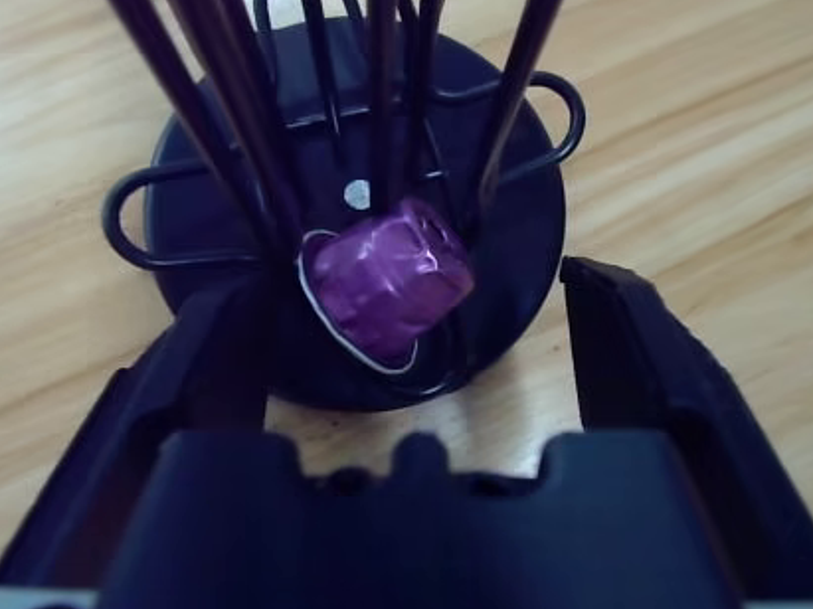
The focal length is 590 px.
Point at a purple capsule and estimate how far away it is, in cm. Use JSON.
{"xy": [384, 279], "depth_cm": 11.4}
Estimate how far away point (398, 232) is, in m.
0.12
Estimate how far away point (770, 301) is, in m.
0.16
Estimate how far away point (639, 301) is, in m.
0.09
